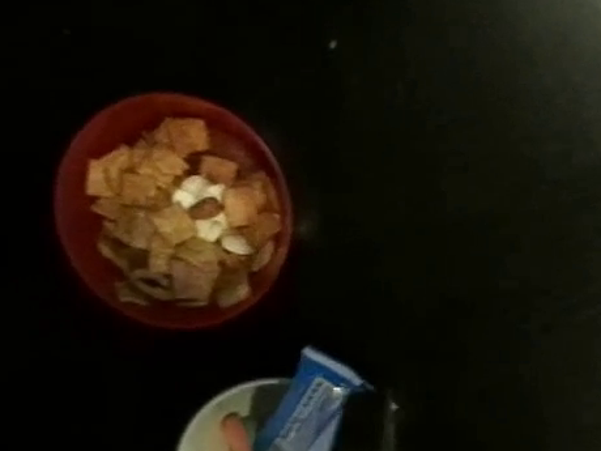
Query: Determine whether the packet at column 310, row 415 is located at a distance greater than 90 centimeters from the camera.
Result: no
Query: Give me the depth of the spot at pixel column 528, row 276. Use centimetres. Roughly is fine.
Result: 53 centimeters from the camera.
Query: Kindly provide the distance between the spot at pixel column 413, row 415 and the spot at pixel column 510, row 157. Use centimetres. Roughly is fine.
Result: My estimate is 16 centimeters.
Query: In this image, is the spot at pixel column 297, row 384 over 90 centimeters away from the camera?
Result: no
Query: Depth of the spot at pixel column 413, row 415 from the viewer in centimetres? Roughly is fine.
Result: About 55 centimeters from the camera.
